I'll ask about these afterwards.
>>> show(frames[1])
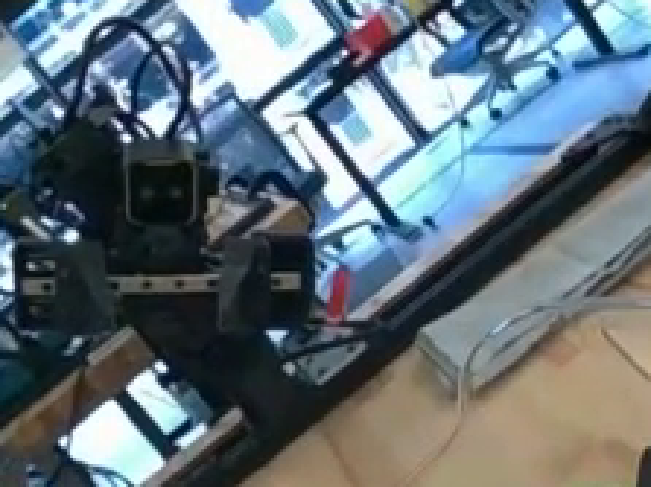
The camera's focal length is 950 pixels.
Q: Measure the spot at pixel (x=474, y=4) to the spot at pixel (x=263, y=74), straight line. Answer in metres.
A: 0.87 m
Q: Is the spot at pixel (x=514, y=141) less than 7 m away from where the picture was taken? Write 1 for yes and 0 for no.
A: 1
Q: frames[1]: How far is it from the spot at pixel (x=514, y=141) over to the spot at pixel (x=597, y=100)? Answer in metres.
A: 0.32 m
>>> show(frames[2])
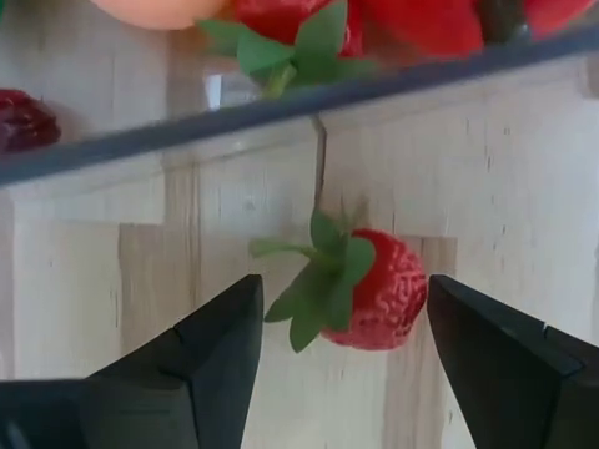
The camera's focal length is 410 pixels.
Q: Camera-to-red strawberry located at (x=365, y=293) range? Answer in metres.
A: 0.10 m
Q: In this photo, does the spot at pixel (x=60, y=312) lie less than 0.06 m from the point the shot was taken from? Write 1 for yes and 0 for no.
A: 0
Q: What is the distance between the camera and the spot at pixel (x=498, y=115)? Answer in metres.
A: 0.12 m
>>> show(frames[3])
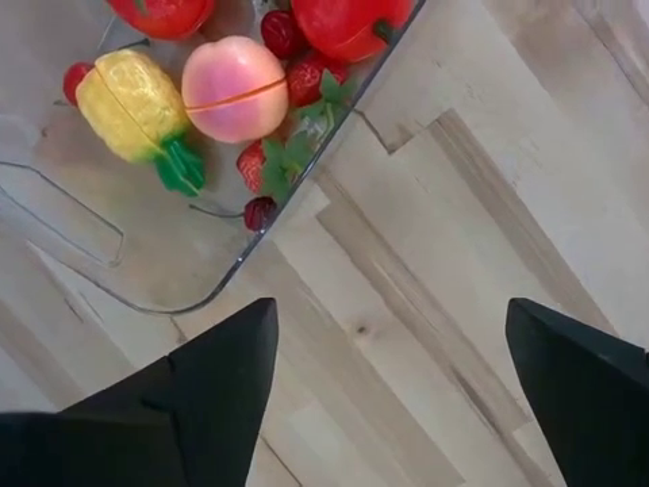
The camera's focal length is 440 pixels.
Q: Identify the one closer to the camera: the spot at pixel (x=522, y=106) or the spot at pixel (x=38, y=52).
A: the spot at pixel (x=522, y=106)
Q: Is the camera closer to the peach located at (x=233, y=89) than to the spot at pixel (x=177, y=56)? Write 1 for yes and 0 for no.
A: 1
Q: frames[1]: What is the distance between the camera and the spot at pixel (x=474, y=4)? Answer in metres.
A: 3.85 m
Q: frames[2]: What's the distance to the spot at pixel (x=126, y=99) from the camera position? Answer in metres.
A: 0.12 m
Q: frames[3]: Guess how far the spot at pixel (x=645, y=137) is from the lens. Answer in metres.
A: 0.22 m
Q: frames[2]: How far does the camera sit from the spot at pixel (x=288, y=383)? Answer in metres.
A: 0.12 m
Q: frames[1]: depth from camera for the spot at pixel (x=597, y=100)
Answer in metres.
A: 3.62 m
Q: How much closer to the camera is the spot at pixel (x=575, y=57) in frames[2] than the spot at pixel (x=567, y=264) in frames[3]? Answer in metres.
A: 0.13 m
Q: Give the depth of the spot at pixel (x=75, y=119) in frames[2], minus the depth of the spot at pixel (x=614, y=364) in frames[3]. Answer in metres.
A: 0.05 m
